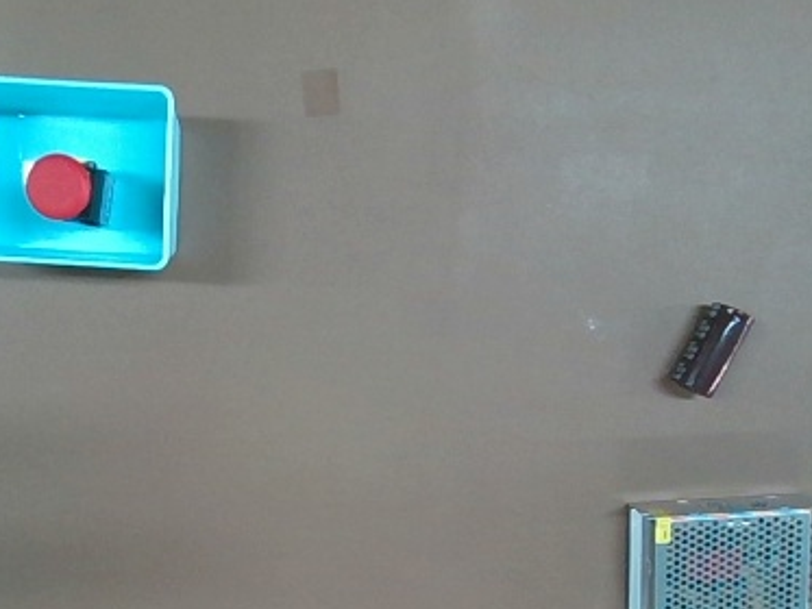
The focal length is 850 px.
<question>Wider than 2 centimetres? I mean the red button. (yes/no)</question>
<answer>Yes</answer>
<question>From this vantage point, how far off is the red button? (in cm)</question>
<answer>49.7</answer>
